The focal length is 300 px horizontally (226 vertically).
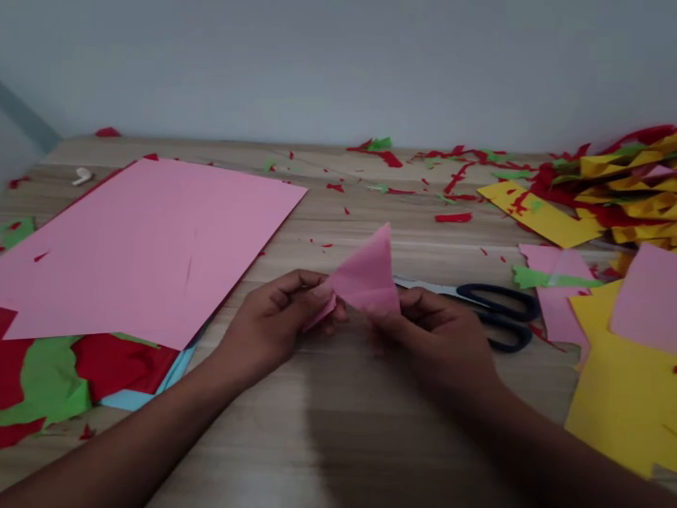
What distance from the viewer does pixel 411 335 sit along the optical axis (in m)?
0.20

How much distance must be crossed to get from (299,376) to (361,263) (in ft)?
0.47

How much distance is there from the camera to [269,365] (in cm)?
19.8

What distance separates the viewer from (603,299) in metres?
0.31

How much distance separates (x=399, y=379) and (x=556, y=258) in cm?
25.3

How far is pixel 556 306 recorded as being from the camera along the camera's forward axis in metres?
0.30

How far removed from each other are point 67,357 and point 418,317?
30.1 cm

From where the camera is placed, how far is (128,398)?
0.22 meters

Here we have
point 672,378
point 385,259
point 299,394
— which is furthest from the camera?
point 672,378

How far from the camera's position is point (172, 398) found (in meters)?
0.17

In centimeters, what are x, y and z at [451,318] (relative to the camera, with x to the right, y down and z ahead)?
(8.3, 6.4, 21.7)

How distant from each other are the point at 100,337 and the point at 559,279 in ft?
1.46

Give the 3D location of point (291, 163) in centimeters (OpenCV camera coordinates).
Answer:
(-6.9, -17.1, 44.1)

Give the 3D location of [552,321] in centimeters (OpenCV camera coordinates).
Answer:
(20.7, 8.8, 29.0)

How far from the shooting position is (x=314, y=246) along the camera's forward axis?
0.34 metres

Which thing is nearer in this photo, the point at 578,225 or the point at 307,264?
the point at 307,264

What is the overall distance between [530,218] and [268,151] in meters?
0.38

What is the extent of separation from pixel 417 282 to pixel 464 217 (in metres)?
0.14

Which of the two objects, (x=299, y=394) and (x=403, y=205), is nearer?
(x=299, y=394)

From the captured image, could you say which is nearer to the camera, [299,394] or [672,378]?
[299,394]

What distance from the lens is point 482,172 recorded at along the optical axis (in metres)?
0.45

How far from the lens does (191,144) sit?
0.47m

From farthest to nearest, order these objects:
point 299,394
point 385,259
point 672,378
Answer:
point 672,378 > point 299,394 > point 385,259
